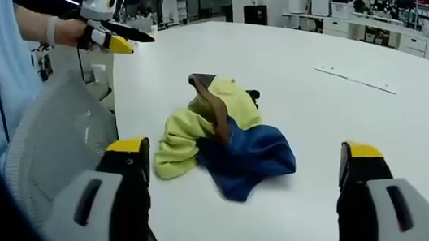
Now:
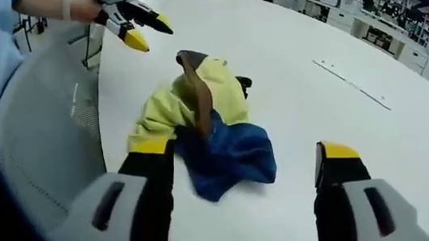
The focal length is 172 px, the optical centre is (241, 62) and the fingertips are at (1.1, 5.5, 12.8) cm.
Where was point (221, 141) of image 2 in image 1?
[240, 143]
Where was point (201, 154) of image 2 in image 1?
[223, 159]
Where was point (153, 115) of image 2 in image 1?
[174, 131]
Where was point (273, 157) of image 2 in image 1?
[290, 150]
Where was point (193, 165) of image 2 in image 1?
[217, 171]
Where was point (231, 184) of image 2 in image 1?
[256, 182]
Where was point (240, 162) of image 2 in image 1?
[262, 159]
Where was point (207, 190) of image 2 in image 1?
[234, 191]
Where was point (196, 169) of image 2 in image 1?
[220, 175]
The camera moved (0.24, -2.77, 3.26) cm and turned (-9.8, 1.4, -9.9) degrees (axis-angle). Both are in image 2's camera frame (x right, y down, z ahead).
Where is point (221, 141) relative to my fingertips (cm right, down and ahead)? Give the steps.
Match in image 1: (240, 143)
Lens distortion: small
Without the rotation = (240, 143) rotated by (9.8, -1.4, 9.9) degrees = (225, 108)
Parallax in y = 108 - 141 = -33 px
Pixels from centre = 108 - 62 = 46 px
Depth = (focal length * move down - pixels from centre * move ahead) / parallax = (172 * (-2.77) - 46 * 3.26) / (-33) = (-476.44 - 149.96) / (-33) = -626.4 / (-33) = 19.0 cm
Right of the camera ~ -2.4 cm
Down from the camera ~ 9.6 cm
Offset = (right, down, depth) - fingertips = (-2.4, 9.6, 19.0) - (1.1, 5.5, 12.8) = (-3.5, 4.1, 6.2) cm
Would the fingertips close on that exact spot? no
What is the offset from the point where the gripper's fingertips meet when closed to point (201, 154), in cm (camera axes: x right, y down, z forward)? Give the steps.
Match in image 1: (223, 159)
Lens distortion: noticeable, but triangulation still works here
Without the rotation = (223, 159) rotated by (9.8, -1.4, 9.9) degrees = (207, 119)
Parallax in y = 119 - 154 = -35 px
Pixels from centre = 119 - 62 = 57 px
Depth = (focal length * move down - pixels from centre * move ahead) / parallax = (172 * (-2.77) - 57 * 3.26) / (-35) = (-476.44 - 185.82) / (-35) = -662.26 / (-35) = 18.9 cm
Right of the camera ~ -5.1 cm
Down from the camera ~ 11.6 cm
Offset = (right, down, depth) - fingertips = (-5.1, 11.6, 18.9) - (1.1, 5.5, 12.8) = (-6.2, 6.1, 6.1) cm
Would the fingertips close on that exact spot? no
